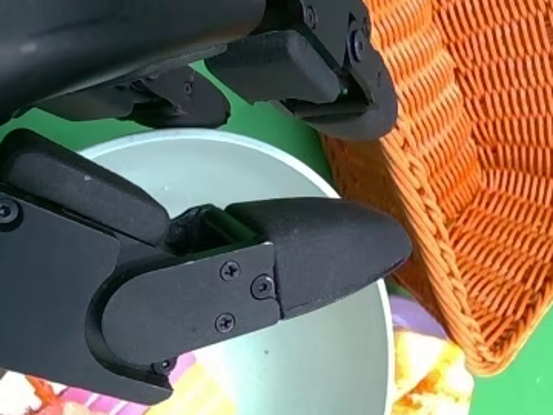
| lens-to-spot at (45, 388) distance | 0.194 meters |
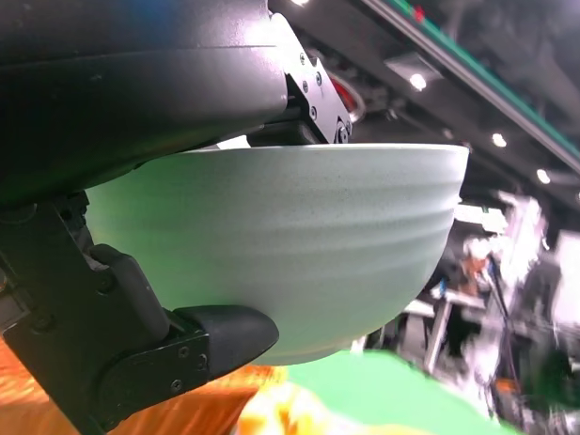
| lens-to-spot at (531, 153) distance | 4.798 meters |
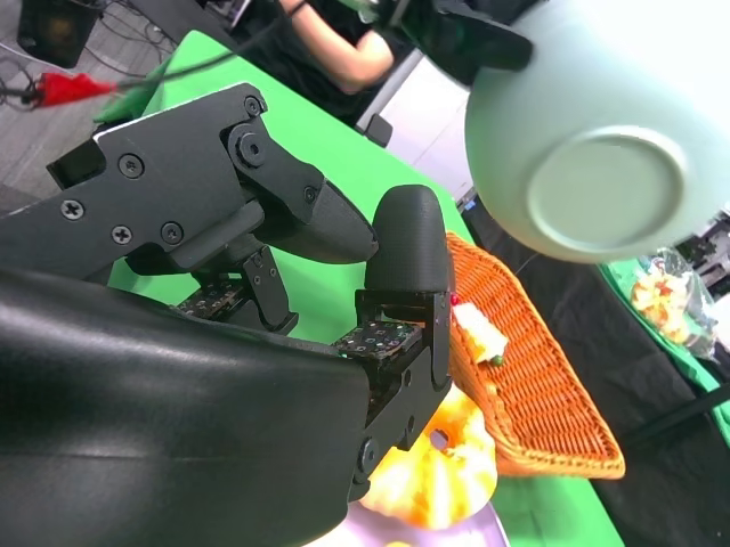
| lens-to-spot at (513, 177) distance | 0.290 meters |
